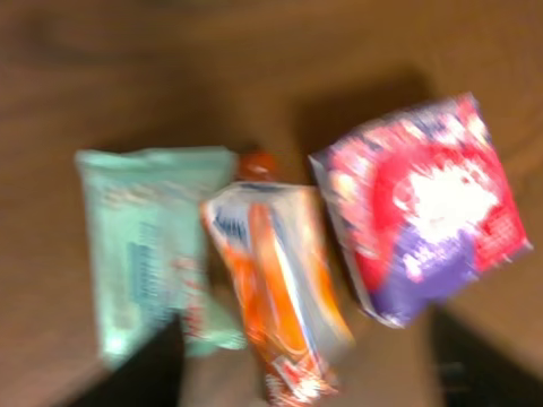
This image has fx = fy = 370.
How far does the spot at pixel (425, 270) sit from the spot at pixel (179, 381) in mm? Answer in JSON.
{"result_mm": 181}
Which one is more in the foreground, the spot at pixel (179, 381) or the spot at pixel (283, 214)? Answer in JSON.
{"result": "spot at pixel (179, 381)"}
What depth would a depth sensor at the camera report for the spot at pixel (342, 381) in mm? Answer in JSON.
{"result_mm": 264}
